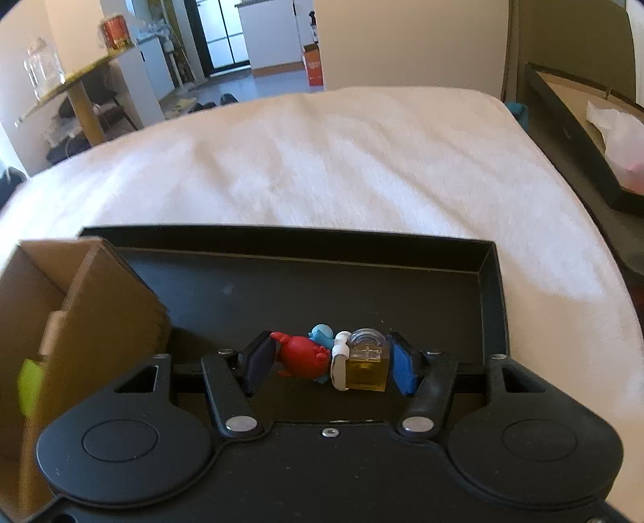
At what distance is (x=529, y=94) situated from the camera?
41.6 cm

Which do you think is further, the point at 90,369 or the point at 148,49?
the point at 148,49

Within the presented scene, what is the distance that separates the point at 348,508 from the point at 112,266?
174mm

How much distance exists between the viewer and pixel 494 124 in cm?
36.4

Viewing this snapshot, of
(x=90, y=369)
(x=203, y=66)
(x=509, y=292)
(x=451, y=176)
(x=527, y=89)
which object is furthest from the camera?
(x=203, y=66)

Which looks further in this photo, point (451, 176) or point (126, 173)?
point (126, 173)

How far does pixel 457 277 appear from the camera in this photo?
0.685ft

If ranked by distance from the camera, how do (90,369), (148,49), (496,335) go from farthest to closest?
(148,49), (496,335), (90,369)

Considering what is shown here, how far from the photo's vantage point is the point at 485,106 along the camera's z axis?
1.331 feet

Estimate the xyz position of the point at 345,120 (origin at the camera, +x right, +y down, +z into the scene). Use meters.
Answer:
(0.023, -0.218, 0.412)

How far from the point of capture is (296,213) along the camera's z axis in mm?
292

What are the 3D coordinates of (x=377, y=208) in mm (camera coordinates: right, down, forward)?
(45, -54, 281)

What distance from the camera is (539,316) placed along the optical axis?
0.592 feet

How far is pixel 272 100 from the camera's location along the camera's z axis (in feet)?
1.683

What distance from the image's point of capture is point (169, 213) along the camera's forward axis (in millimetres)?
326

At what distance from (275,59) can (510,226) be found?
2788mm

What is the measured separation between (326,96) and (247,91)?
2.061 meters

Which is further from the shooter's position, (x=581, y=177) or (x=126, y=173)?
(x=126, y=173)

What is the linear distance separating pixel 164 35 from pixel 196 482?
348.5cm

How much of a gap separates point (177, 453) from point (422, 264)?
0.658 feet

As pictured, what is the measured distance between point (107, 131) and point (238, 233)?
165.6 centimetres

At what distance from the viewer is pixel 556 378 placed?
149mm

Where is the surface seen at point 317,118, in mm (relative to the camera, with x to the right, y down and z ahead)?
(-20, -232, 430)
